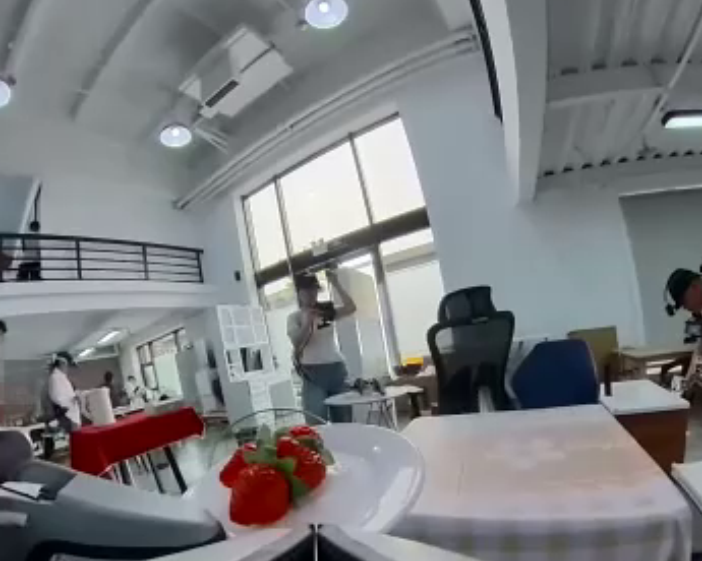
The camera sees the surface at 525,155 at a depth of 108in.
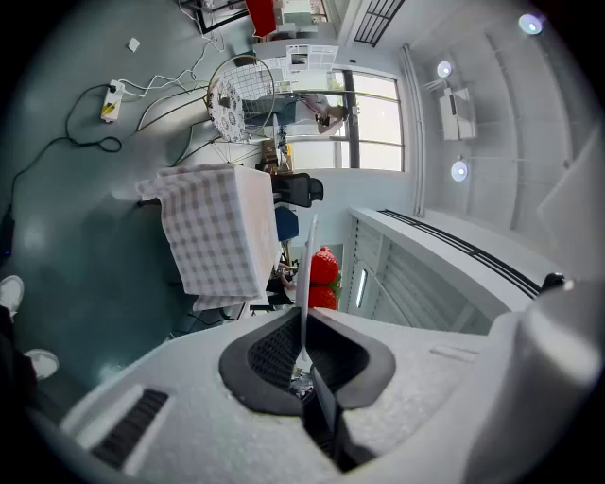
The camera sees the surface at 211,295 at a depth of 27in.
